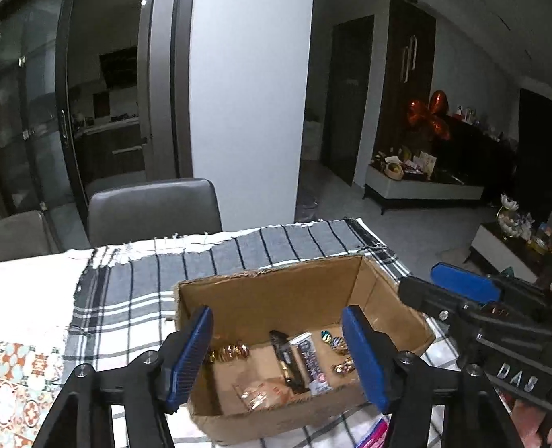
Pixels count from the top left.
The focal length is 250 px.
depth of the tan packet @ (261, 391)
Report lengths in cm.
24 cm

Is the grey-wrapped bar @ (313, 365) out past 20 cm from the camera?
yes

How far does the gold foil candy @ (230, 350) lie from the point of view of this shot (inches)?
12 in

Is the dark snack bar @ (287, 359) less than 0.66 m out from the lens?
yes

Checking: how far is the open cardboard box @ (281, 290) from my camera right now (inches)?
11 in

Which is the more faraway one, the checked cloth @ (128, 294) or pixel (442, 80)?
pixel (442, 80)

